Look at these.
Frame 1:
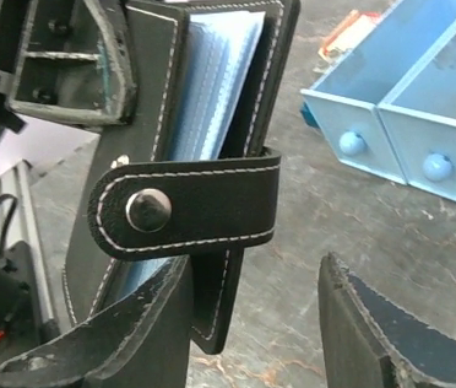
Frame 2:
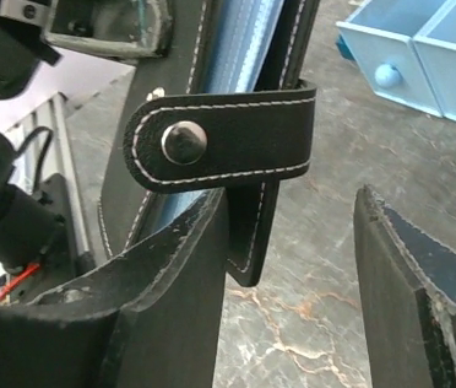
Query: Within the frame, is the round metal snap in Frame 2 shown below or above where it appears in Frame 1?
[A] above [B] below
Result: A
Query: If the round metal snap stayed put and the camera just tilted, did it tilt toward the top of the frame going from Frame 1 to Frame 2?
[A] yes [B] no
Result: B
